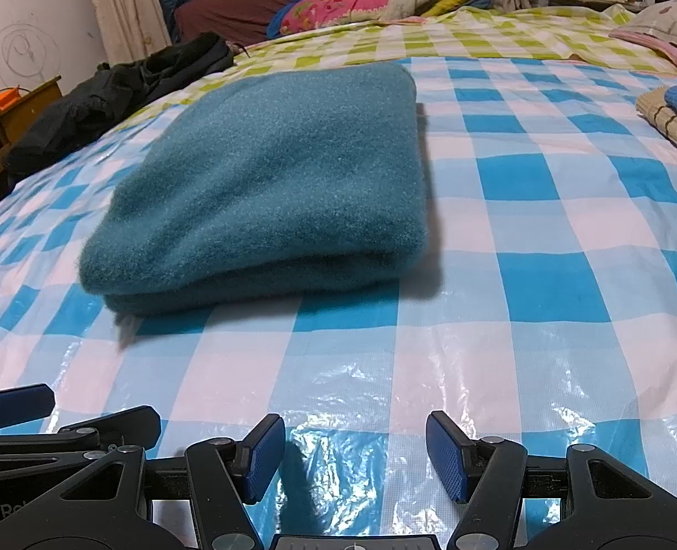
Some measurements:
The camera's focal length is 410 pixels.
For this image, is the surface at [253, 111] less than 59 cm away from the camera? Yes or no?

yes

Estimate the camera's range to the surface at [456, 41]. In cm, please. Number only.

71.3

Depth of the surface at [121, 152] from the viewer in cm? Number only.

55.7

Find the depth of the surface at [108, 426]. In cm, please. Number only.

11.8

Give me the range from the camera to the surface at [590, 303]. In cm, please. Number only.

18.3

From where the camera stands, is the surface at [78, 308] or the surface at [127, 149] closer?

surface at [78, 308]

